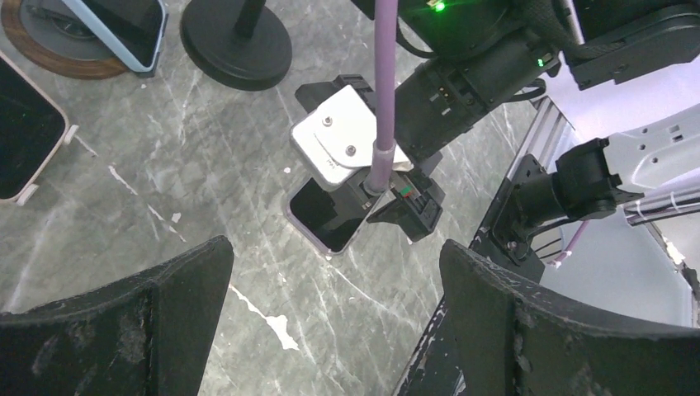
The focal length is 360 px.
- Roughly how far is the point at [305, 21] from the point at [507, 159] in the actual scene? Round it.
- It comes to 36 cm.
- Roughly how far is the point at [437, 115] from the point at [496, 319] in the actual scene? Round it.
- It comes to 17 cm.
- Roughly how far is the point at [536, 128] from the point at [676, 91] in the actual scene? Round it.
- It comes to 21 cm.
- Is the separation between the point at [496, 319] and the camera under 22 cm? Reply YES or NO.
- YES
